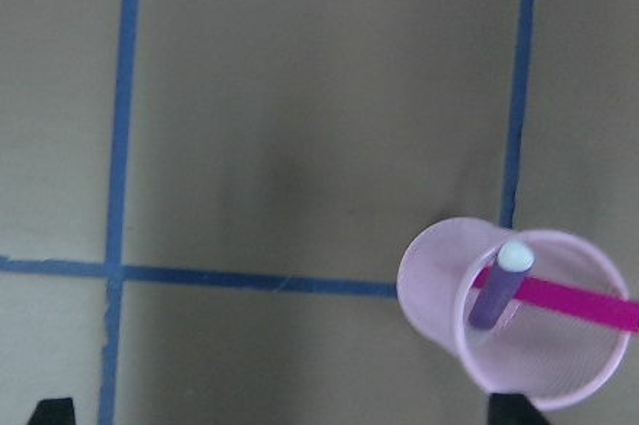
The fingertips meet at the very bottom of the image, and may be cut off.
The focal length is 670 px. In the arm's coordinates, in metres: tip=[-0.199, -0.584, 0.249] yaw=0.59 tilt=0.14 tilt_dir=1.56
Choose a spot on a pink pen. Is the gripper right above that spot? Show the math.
Pink pen: at (626, 316)
Where the gripper would land: (216, 262)
Offset right in the picture ≈ 0.179 m
Offset up in the picture ≈ -0.011 m
Picture right, in the arm's axes = (cos(yaw), sin(yaw)) = (cos(0.59), sin(0.59)) = (0.831, 0.556)
Picture up, in the arm's axes = (-sin(yaw), cos(yaw)) = (-0.556, 0.831)
Move = offset right × picture right + offset up × picture up = 0.179 × (0.831, 0.556) + (-0.011) × (-0.556, 0.831) = (0.155, 0.090) m
Goal = tip + move = (-0.199, -0.584) + (0.155, 0.090) = (-0.044, -0.494) m
Distance to move = √(0.155² + 0.090²) = 0.179 m
Lined up (within 0.02 m)? 0.179 ≥ 0.02, so no
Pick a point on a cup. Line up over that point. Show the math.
Cup: at (543, 354)
Where the gripper would land: (216, 262)
Offset right in the picture ≈ 0.179 m
Offset up in the picture ≈ -0.049 m
Picture right, in the arm's axes = (cos(yaw), sin(yaw)) = (cos(0.59), sin(0.59)) = (0.831, 0.556)
Picture up, in the arm's axes = (-sin(yaw), cos(yaw)) = (-0.556, 0.831)
Move = offset right × picture right + offset up × picture up = 0.179 × (0.831, 0.556) + (-0.049) × (-0.556, 0.831) = (0.176, 0.059) m
Goal = tip + move = (-0.199, -0.584) + (0.176, 0.059) = (-0.023, -0.525) m
Distance to move = √(0.176² + 0.059²) = 0.186 m
Lined up before the move (within 0.02 m)? 0.186 ≥ 0.02, so no
